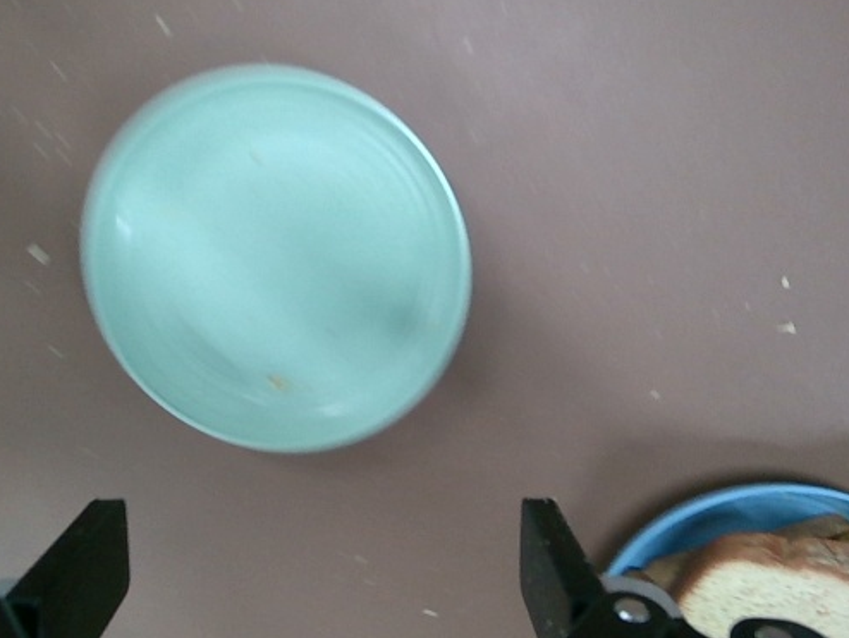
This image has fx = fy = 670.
**left or right of the jaws: the green plate @ (277, 253)
A. left
B. right**
A

**how should the end effector move to reach the blue plate @ (741, 511), relative to itself
A. right 21.4 centimetres, down 9.2 centimetres and forward 19.0 centimetres
B. left 21.4 centimetres, up 9.2 centimetres and forward 19.0 centimetres
C. right 21.4 centimetres, up 9.2 centimetres and forward 19.0 centimetres
D. left 21.4 centimetres, down 9.2 centimetres and forward 19.0 centimetres**
A

**vertical gripper-frame offset to the green plate @ (277, 253)?
A. up 4.8 centimetres
B. down 4.8 centimetres**
A

**How much farther forward along the approach axis is the green plate @ (277, 253) than the fingertips?
A. 12.1 centimetres
B. 20.1 centimetres**
B

